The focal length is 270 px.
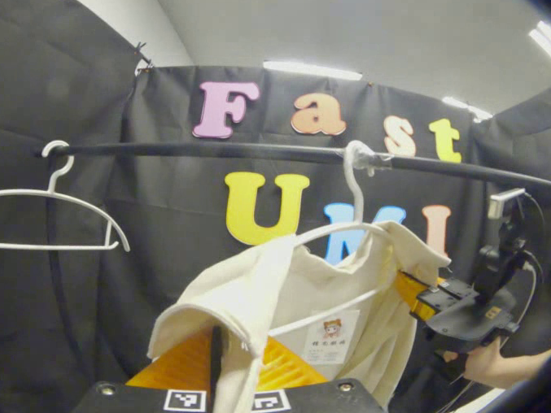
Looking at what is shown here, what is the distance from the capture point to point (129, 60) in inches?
42.25

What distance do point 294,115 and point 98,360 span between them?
4.918 ft

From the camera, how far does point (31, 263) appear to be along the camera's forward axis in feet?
1.839

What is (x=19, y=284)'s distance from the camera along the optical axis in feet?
1.628

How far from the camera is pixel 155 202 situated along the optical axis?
0.868 metres

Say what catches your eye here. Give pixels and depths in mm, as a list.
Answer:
- rail (274, 152): 271 mm

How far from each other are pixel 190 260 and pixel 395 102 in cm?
112.5

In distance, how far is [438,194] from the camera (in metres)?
0.919

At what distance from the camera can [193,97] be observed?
104.5 centimetres

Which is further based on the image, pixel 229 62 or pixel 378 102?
pixel 229 62

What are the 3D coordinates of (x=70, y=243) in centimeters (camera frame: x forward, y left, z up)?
(72.7, 73.8, -17.0)

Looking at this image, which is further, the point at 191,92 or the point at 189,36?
the point at 189,36

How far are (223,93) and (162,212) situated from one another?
667mm

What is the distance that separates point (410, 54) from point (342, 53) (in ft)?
2.329

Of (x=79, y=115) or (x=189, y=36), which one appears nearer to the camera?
(x=79, y=115)

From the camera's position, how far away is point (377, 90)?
1.033m

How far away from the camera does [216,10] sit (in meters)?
1.744

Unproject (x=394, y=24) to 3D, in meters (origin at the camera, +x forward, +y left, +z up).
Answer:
(1.553, -1.166, 1.735)
